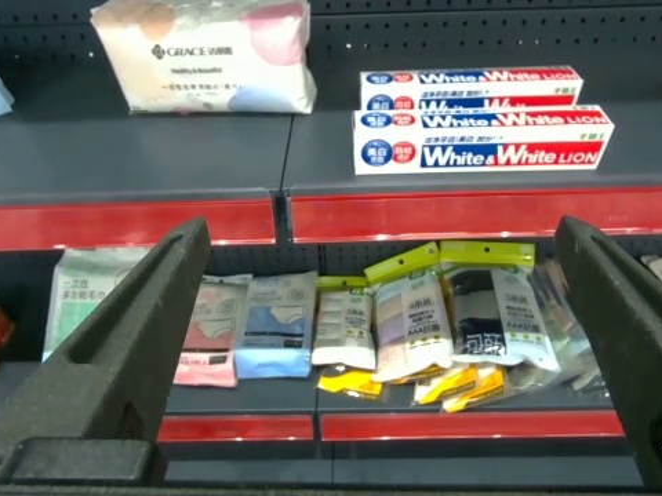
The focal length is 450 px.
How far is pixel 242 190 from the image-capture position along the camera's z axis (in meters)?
0.368

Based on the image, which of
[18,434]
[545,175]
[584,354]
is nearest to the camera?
[18,434]

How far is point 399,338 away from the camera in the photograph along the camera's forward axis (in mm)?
694

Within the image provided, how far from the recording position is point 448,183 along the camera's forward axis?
354 millimetres

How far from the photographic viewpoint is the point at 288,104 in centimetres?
45.7

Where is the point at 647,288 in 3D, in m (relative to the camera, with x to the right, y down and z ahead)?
(0.067, 0.009, 0.094)

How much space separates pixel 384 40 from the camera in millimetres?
578

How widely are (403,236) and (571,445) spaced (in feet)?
2.204

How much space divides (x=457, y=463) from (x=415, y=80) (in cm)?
70.1

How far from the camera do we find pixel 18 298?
2.802 ft

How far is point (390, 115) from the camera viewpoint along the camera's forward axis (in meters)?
0.364

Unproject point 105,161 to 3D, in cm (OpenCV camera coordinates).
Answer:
(-20.7, -7.9, 42.1)

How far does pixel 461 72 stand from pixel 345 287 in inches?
17.97

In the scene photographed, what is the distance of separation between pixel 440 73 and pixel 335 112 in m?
0.113

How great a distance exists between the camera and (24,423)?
0.229 ft

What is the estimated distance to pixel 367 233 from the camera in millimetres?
366

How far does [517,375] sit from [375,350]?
0.701ft

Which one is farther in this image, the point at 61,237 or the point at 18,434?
the point at 61,237

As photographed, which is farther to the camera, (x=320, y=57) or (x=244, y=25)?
(x=320, y=57)

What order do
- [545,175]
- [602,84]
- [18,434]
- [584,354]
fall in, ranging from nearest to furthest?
[18,434]
[545,175]
[602,84]
[584,354]

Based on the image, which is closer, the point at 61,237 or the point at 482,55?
the point at 61,237

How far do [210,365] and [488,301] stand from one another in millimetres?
440

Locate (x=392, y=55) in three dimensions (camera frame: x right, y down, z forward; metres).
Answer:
(0.079, -0.249, 0.583)
